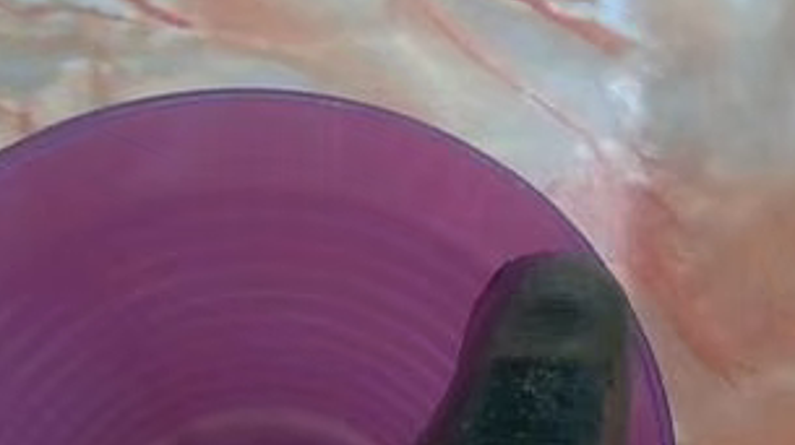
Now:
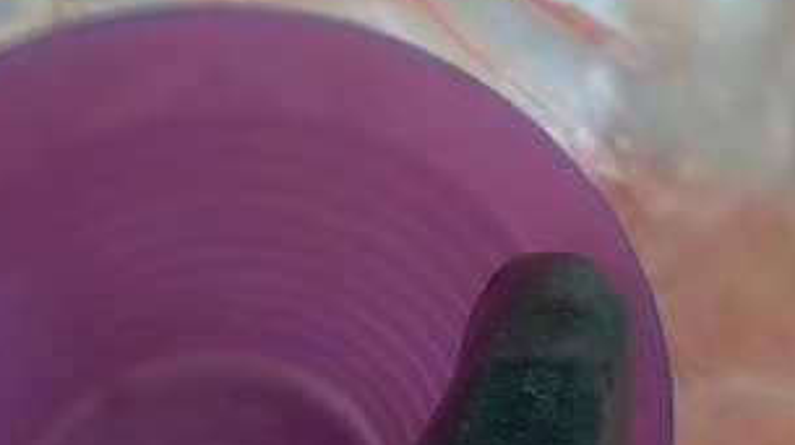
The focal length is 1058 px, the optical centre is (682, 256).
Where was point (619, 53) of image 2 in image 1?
[638, 61]
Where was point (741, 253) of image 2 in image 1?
[775, 249]
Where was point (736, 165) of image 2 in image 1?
[763, 162]
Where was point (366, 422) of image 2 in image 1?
hidden
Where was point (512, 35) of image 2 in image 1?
[533, 54]
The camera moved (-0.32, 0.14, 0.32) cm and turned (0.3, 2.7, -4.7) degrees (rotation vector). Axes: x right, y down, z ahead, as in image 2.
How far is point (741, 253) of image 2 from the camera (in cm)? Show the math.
In image 1: (775, 249)
Lens distortion: small
Corrected for the turn = (775, 249) rotated by (-0.3, -2.7, 4.7) degrees = (725, 260)
Shift in x = 725 - 741 = -16 px
Pixels from centre = 725 - 682 = 43 px
Depth = (focal length * move right - pixels from centre * move ahead) / shift = (1058 * (-0.32) - 43 * 0.32) / (-16) = (-338.56 - 13.76) / (-16) = -352.32 / (-16) = 22.0 cm
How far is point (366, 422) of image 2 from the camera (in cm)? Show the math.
In image 1: hidden, so can't triangulate
Depth ~ 16.2 cm
